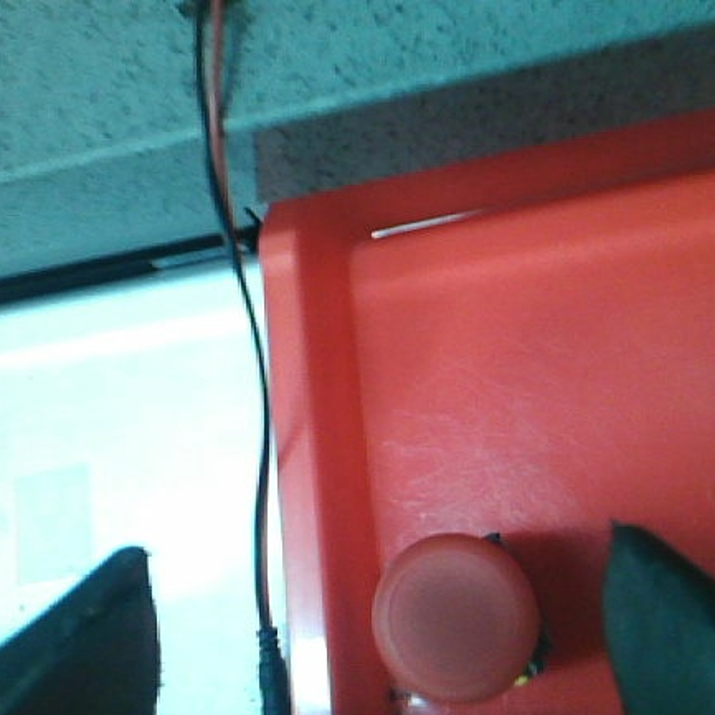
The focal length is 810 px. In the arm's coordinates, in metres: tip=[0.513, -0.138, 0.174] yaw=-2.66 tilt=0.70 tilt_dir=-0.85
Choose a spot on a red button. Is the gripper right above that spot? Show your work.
Red button: at (453, 615)
Spot straight below the gripper: (455, 615)
Error right in the picture ≈ 0.000 m
Error up in the picture ≈ 0.000 m
Picture right, in the arm's axes = (cos(yaw), sin(yaw)) = (cos(-2.66), sin(-2.66)) = (-0.886, -0.463)
Picture up, in the arm's axes = (-sin(yaw), cos(yaw)) = (0.463, -0.886)
Move = error right · picture right + error up · picture up = 0.000 · (-0.886, -0.463) + 0.000 · (0.463, -0.886) = (0.000, 0.000) m
Goal = tip + move = (0.513, -0.138) + (0.000, 0.000) = (0.513, -0.138) m
Length of the move = √(0.000² + 0.000²) = 0.000 m
Lined up (within 0.02 m)? 0.000 < 0.02, so yes
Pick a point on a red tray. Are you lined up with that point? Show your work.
Red tray: at (641, 347)
Spot straight below the gripper: (455, 615)
Error right in the picture ≈ 0.057 m
Error up in the picture ≈ 0.084 m
Picture right, in the arm's axes = (cos(yaw), sin(yaw)) = (cos(-2.66), sin(-2.66)) = (-0.886, -0.463)
Picture up, in the arm's axes = (-sin(yaw), cos(yaw)) = (0.463, -0.886)
Move = error right · picture right + error up · picture up = 0.057 · (-0.886, -0.463) + 0.084 · (0.463, -0.886) = (-0.012, -0.101) m
Goal = tip + move = (0.513, -0.138) + (-0.012, -0.101) = (0.501, -0.239) m
Length of the move = √((-0.012)² + (-0.101)²) = 0.102 m
Lined up (within 0.02 m)? 0.102 ≥ 0.02, so no
